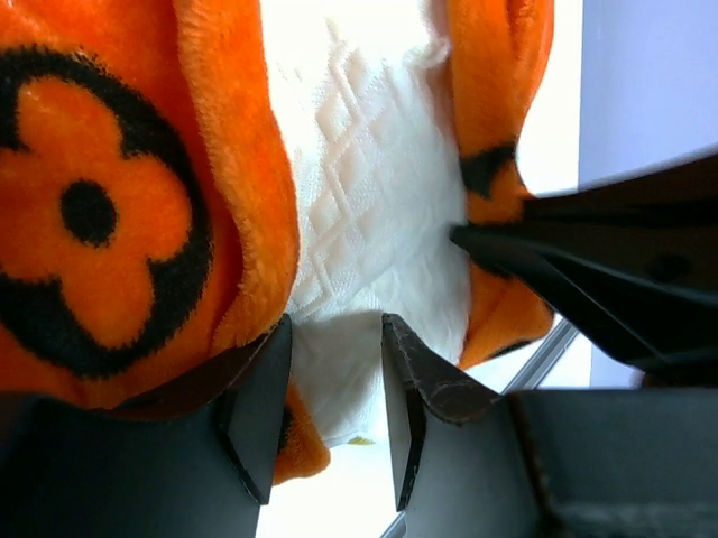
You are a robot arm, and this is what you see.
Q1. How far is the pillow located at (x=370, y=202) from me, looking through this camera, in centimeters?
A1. The depth is 13.4 cm.

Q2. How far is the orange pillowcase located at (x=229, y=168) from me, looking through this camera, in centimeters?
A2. The depth is 9.3 cm.

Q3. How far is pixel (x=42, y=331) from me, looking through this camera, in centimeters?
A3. The depth is 8.5 cm.

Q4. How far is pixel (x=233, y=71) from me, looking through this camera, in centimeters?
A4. The depth is 9.0 cm.

